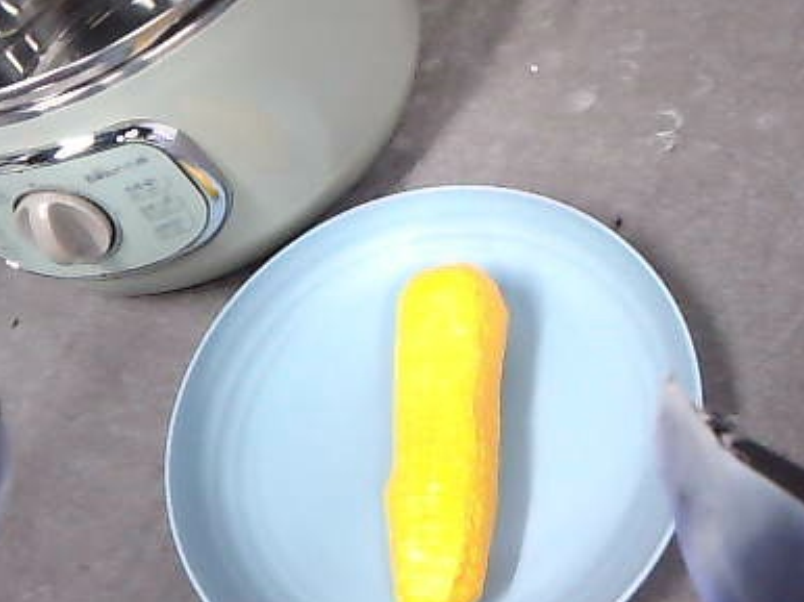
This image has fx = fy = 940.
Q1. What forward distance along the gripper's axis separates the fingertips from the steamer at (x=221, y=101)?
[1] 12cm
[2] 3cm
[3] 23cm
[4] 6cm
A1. [3] 23cm

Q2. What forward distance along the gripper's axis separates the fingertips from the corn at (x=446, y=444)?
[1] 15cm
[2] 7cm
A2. [1] 15cm

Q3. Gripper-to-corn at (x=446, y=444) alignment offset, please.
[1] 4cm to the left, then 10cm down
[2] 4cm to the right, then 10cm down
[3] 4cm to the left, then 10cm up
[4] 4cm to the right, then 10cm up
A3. [2] 4cm to the right, then 10cm down

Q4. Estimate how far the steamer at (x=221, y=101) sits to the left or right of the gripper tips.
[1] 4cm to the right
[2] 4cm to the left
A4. [2] 4cm to the left

